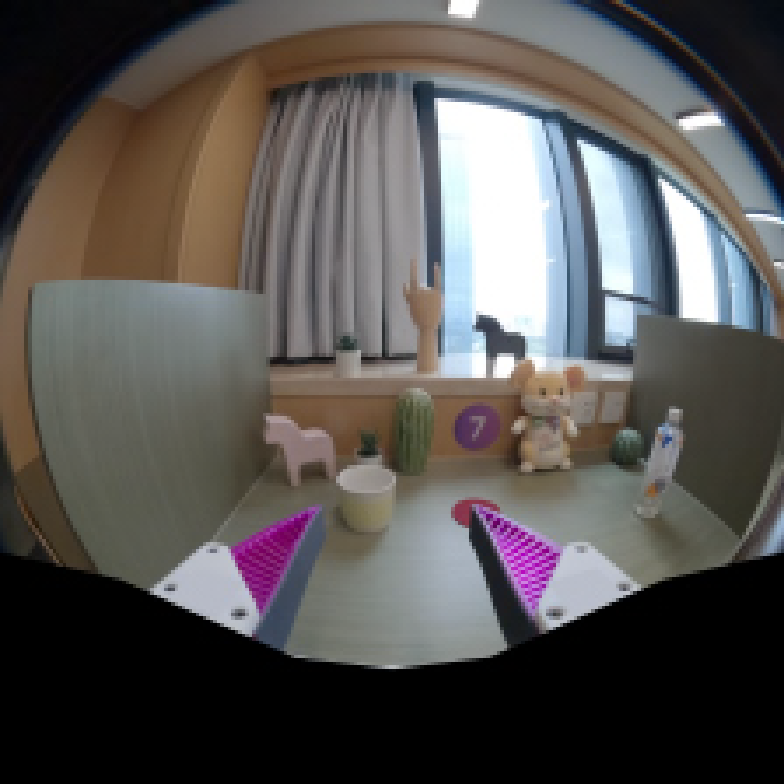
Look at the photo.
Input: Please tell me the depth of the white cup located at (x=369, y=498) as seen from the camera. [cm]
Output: 43.8 centimeters.
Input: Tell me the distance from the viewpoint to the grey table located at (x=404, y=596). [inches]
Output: 13.0 inches.
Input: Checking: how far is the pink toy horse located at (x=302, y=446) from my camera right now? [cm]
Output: 59.3 centimeters.
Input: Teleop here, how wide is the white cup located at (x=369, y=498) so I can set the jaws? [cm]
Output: 8.7 centimeters.
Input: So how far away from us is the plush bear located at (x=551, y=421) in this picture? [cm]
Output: 62.2 centimeters.
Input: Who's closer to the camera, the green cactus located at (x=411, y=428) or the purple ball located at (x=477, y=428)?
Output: The green cactus.
